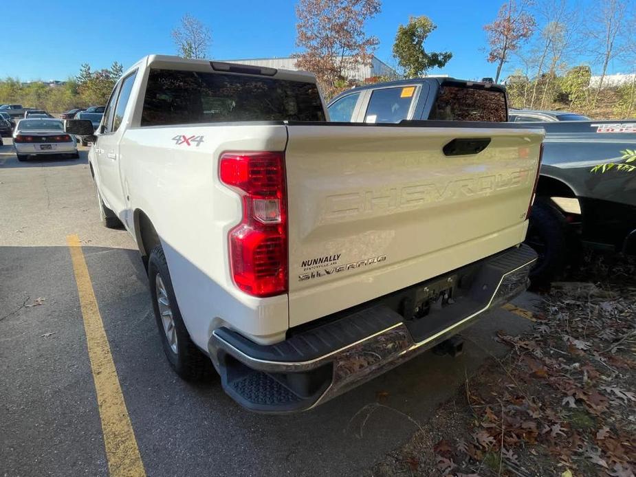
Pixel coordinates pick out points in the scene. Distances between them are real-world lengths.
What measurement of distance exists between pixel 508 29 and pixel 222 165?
1992 centimetres

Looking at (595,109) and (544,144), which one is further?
(595,109)

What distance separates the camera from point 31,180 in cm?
1044

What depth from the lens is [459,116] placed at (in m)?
4.29

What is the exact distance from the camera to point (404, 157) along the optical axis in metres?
1.84

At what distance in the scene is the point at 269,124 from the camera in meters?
1.46

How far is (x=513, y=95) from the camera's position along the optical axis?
19984mm

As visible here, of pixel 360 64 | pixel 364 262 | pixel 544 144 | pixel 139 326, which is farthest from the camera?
pixel 360 64

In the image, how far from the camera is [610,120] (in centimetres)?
402

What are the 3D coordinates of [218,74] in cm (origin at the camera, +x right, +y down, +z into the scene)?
(-92, -152, 353)

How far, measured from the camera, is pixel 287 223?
154 cm

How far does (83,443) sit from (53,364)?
95cm

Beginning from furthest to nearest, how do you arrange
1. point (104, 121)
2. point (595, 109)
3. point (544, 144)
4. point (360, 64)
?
point (360, 64) > point (595, 109) > point (104, 121) > point (544, 144)

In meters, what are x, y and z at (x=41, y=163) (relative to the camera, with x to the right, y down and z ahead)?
(-10.12, -2.76, 13.94)

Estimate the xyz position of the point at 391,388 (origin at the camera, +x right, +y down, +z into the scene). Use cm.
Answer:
(51, 105, 266)

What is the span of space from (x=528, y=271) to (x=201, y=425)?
7.90 feet

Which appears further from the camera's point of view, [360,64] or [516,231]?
[360,64]

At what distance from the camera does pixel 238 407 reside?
2469 millimetres

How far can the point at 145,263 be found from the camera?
10.7 feet

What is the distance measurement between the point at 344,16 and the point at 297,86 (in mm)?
18069

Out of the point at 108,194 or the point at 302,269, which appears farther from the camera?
the point at 108,194

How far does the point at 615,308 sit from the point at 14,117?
51.3 metres

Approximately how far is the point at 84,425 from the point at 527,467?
253 centimetres
